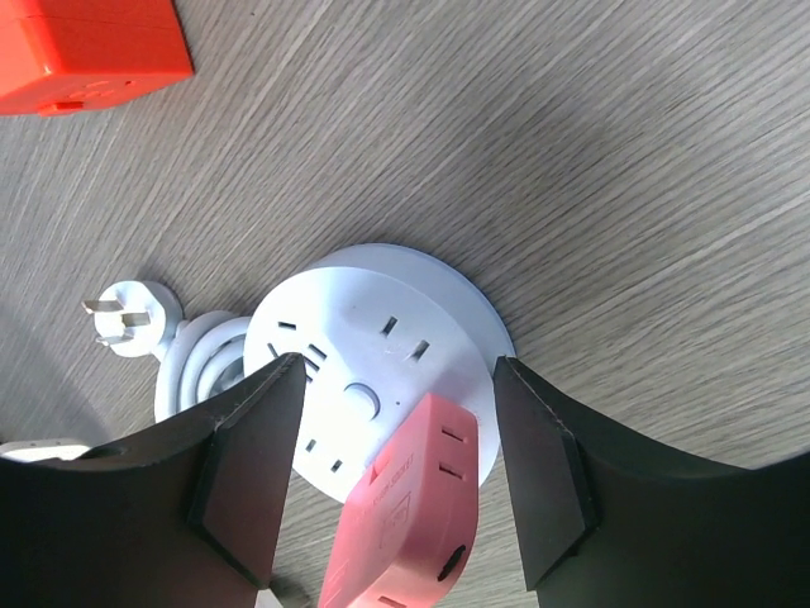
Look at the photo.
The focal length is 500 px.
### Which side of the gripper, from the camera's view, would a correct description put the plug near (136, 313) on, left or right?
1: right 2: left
2

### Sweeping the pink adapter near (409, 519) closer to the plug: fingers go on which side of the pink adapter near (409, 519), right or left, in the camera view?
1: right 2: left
1

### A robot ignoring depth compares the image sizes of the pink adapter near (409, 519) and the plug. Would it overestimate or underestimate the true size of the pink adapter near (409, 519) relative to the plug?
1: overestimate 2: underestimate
1

